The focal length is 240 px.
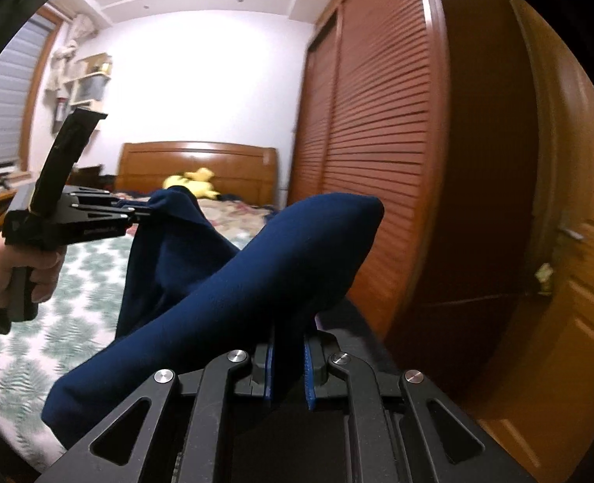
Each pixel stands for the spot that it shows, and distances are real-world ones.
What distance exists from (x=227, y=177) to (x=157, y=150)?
2.325 feet

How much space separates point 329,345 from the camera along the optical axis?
0.08m

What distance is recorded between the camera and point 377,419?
46 millimetres

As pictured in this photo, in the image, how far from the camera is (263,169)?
1990 mm

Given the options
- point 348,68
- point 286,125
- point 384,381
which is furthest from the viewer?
point 286,125

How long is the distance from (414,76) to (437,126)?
0.17 m

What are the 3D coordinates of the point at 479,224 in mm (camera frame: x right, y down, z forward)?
(430, -42, 444)

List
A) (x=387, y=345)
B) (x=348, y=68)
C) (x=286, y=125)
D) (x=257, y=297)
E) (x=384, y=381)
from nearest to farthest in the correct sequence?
(x=384, y=381)
(x=257, y=297)
(x=387, y=345)
(x=348, y=68)
(x=286, y=125)

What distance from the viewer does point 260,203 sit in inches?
78.98

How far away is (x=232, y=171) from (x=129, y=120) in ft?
3.81

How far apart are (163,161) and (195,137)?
1.166 feet

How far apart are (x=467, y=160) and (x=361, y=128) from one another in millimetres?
406

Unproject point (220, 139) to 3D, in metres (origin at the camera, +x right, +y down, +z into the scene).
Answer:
(-0.666, -0.904, 1.893)

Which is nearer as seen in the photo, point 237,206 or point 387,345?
point 387,345

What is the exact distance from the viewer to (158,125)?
1.70m

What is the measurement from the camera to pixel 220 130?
1.87m

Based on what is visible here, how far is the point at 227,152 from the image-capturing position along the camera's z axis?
1.89m

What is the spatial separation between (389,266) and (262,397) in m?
0.54

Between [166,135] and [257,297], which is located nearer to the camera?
[257,297]

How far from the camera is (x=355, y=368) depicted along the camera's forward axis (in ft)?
0.22

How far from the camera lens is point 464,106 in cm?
34.5

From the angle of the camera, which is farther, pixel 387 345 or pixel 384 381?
pixel 387 345

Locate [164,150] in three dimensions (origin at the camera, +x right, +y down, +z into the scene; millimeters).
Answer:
(-1143, -806, 1746)
